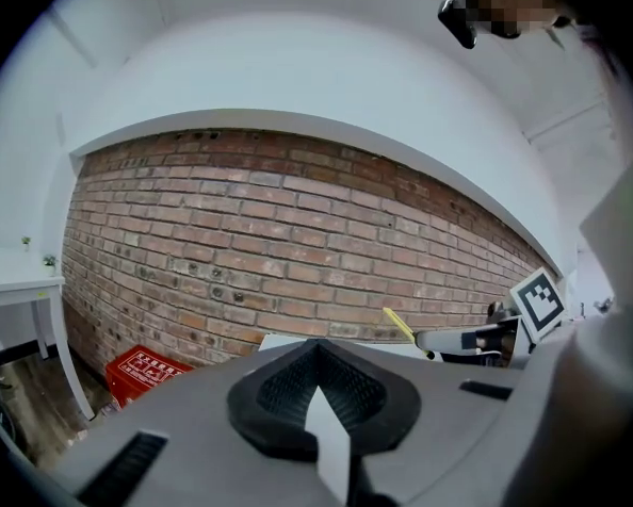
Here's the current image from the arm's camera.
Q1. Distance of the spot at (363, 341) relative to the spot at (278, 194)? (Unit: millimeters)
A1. 593

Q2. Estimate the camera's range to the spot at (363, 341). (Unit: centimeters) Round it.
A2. 52

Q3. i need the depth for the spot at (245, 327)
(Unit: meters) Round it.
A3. 0.47

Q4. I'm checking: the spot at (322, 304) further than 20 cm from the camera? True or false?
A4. true

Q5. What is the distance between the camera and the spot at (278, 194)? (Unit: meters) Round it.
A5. 0.51

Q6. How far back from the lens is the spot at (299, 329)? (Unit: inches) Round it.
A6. 20

